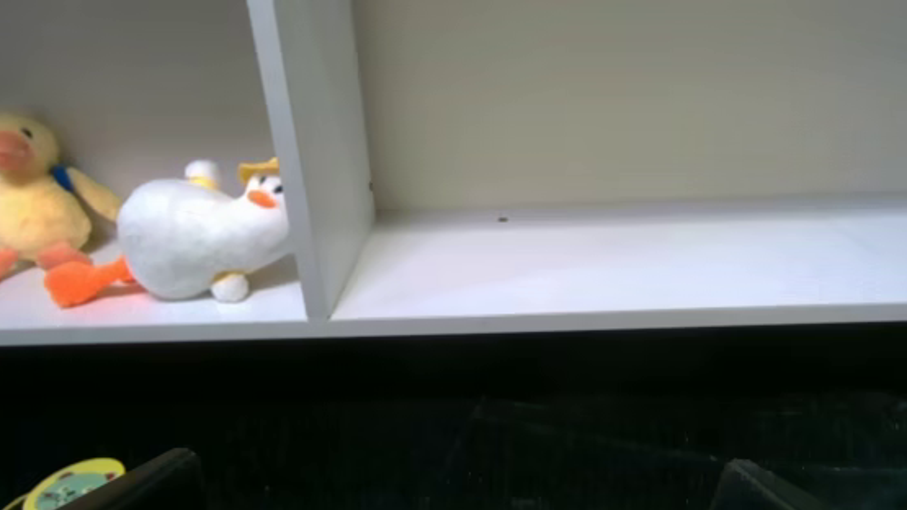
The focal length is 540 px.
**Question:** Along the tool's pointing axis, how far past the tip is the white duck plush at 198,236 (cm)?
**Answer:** Roughly 22.7 cm.

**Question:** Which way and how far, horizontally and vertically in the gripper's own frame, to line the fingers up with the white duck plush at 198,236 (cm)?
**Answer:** Shift 16.3 cm left and 4.6 cm down.

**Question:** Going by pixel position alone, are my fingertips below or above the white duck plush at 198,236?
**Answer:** In the shot, the fingertips are below the white duck plush at 198,236.

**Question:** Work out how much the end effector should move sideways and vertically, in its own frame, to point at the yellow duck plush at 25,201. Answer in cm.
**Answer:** Shift 31.9 cm left and 4.6 cm down.

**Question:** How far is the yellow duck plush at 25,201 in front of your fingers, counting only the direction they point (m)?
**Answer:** Still 0.291 m.

